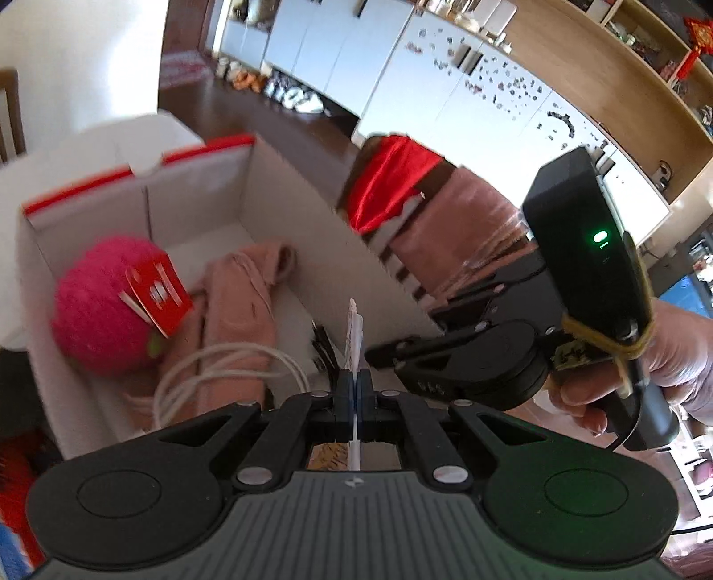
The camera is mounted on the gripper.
quick one: in the image, would the pink fleece cloth at (469, 224) go down or up to get to the pink plush ball?
Answer: Down
To get the pink fleece cloth at (469, 224) to the horizontal middle of the wrist-camera image, which way does it need to be moved sideways?
Answer: Left
Is the width of the pink fleece cloth at (469, 224) smaller than 2.4 inches? Write 1 for yes and 0 for no.
Answer: 0
Looking from the red cloth at (379, 194) in the image, is the pink plush ball up or down?
Answer: Down
The red cloth at (379, 194) is where the pink plush ball needs to go. Does it have to move closer to the camera or farther from the camera?
Answer: Farther
